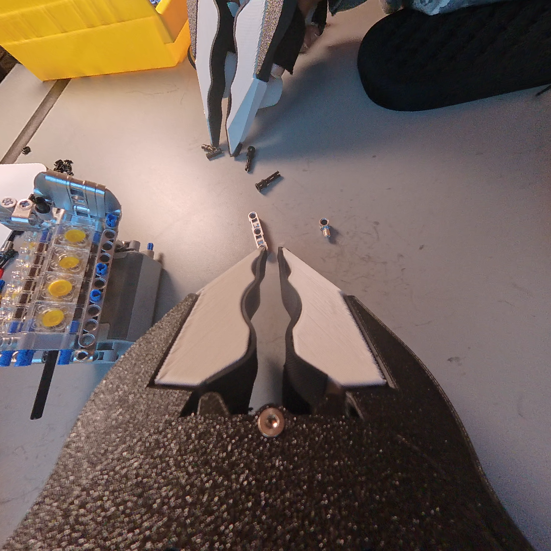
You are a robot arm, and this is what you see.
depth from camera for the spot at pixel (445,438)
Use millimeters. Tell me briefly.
Close to 53 millimetres.
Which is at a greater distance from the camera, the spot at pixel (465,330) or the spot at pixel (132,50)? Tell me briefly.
The spot at pixel (132,50) is the farther one.
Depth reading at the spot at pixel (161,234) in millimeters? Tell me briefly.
About 212 millimetres.
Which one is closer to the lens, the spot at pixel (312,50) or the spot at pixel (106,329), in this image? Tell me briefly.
Looks like the spot at pixel (106,329).
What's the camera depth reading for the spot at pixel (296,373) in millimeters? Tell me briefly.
I'd estimate 73 millimetres.
